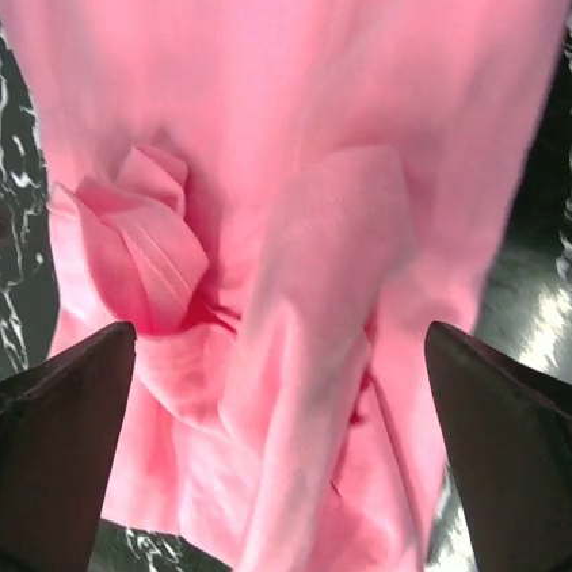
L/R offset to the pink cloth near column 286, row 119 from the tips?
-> 0.1 inches right
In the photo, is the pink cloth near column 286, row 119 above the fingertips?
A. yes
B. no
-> A.
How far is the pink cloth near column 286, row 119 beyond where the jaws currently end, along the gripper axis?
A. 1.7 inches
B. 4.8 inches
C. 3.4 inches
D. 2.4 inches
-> C.
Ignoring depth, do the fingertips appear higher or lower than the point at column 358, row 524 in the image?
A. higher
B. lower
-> A.
